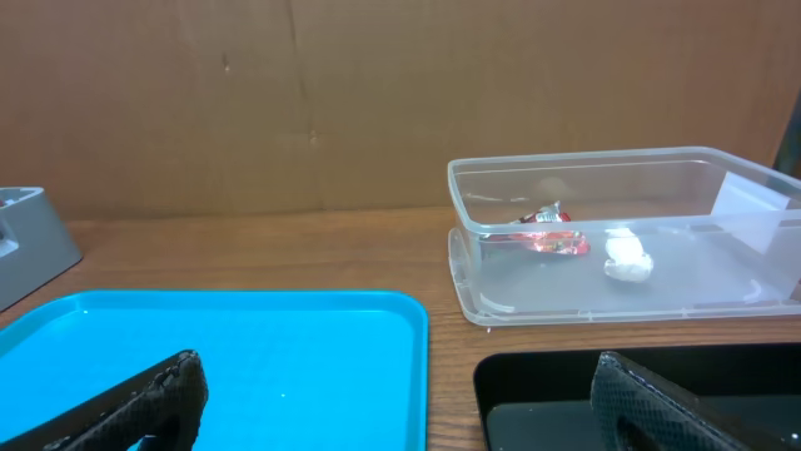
1. Which way to the black tray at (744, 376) from the tool tip, left or right?
right
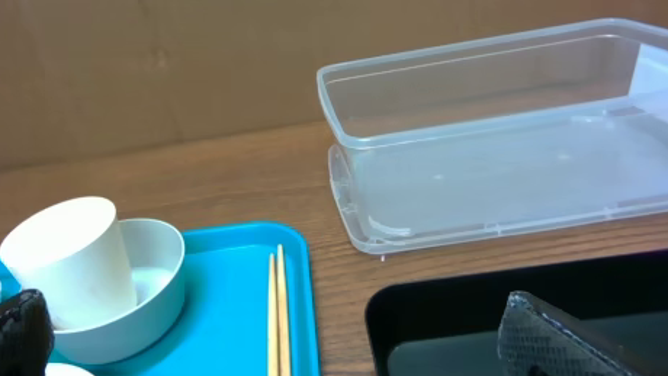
2. Which way to the black tray at (660, 298) from the tool tip, left or right?
right
